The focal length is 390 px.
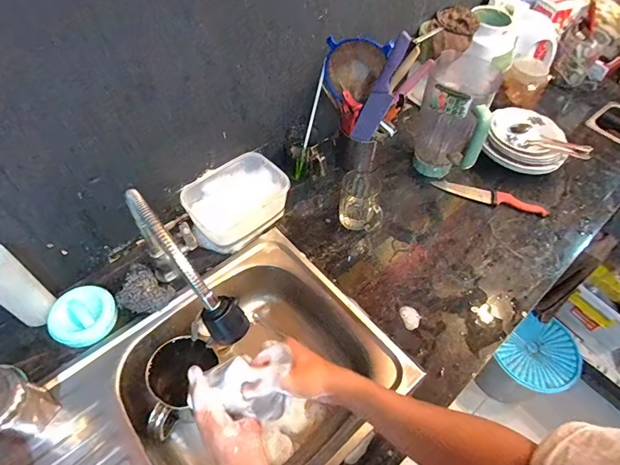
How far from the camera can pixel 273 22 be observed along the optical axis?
67.7cm

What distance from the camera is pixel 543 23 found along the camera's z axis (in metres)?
1.058

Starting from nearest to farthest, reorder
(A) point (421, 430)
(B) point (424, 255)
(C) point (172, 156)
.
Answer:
(A) point (421, 430)
(C) point (172, 156)
(B) point (424, 255)

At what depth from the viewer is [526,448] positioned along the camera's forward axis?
41.1cm

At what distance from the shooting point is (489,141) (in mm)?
923

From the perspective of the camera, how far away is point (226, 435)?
45.9 centimetres

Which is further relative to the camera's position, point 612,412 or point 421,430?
point 612,412

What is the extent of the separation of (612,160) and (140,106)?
119.3cm

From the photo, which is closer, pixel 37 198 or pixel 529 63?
pixel 37 198

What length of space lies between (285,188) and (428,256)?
1.079 ft

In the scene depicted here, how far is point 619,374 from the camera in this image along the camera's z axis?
1336 mm

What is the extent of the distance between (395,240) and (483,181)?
291 millimetres

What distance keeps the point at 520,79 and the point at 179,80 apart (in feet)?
2.919

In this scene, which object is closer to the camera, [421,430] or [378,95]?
[421,430]

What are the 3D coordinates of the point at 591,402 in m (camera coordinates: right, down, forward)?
(1.098, 0.661, 1.517)

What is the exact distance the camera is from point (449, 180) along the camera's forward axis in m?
0.938

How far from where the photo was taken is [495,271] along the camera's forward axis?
791mm

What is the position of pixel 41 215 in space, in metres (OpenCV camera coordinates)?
(-0.421, -0.027, 0.611)

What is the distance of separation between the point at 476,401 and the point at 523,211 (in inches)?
36.30

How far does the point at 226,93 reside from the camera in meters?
0.703

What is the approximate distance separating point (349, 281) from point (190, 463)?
415 millimetres

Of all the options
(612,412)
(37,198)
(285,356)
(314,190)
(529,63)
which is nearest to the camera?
(285,356)

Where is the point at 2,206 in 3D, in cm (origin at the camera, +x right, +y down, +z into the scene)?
(-44.3, -3.7, 56.0)
